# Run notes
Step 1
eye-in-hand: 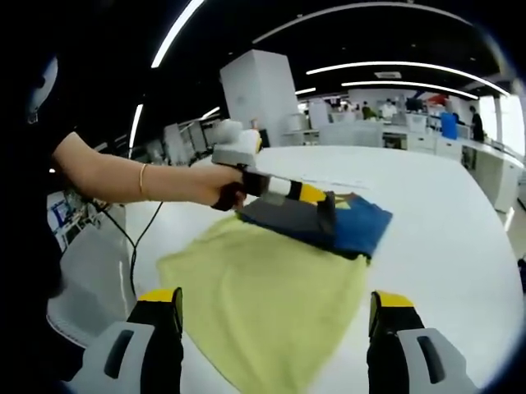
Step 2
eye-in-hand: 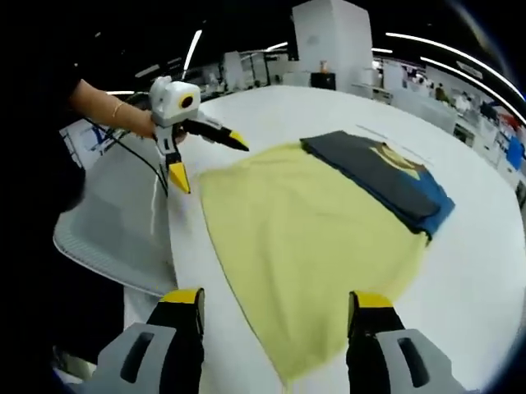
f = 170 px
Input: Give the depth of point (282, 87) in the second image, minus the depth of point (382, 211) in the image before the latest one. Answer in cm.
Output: 106 cm
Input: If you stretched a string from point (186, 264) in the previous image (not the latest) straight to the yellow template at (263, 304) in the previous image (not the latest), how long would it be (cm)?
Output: 19 cm
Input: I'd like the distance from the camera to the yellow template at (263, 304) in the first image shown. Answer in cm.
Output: 20 cm
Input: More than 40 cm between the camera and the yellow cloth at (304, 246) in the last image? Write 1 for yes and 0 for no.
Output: 0
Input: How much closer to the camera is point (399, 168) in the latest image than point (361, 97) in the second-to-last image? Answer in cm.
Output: 435 cm
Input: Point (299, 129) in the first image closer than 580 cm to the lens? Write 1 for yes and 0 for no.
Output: 1
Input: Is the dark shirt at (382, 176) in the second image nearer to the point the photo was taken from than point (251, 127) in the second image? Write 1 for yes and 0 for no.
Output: 1
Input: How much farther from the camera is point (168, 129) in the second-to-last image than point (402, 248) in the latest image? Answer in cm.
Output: 410 cm
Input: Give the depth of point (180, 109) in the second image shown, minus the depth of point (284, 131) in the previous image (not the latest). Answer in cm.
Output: -265 cm
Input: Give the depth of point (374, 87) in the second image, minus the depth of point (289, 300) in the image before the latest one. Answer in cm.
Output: 141 cm
